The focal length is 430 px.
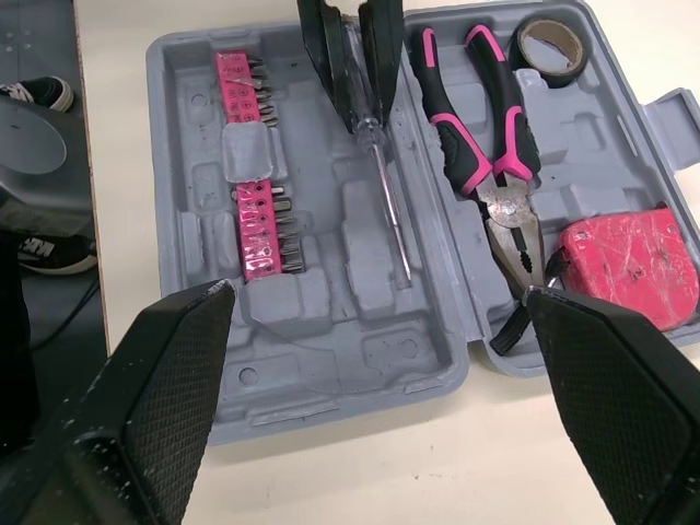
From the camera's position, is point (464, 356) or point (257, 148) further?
point (257, 148)

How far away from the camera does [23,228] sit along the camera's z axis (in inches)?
11.39

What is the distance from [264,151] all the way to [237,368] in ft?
0.315

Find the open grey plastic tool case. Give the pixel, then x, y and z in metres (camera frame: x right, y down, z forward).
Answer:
(327, 378), at (-0.010, 0.048, 0.179)

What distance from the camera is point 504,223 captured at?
19.4 cm

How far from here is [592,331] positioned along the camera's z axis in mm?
76

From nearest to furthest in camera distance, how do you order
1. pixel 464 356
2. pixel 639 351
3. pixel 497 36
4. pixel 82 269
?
pixel 639 351 → pixel 464 356 → pixel 497 36 → pixel 82 269

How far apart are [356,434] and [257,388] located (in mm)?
45

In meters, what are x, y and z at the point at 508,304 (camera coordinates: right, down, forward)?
(0.068, 0.018, 0.186)

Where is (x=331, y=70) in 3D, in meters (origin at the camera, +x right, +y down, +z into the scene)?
(-0.008, -0.080, 0.177)

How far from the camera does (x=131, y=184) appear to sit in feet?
0.678

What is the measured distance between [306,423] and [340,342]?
0.038m

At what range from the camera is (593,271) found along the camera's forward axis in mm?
185

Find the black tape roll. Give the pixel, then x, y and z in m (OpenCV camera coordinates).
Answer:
(548, 43), at (0.112, -0.126, 0.243)

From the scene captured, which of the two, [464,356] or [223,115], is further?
[223,115]

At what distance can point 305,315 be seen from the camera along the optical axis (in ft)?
0.569

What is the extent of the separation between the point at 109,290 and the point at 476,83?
0.210 m

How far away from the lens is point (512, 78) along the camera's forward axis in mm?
221

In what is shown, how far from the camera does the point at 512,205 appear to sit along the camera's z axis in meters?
0.197
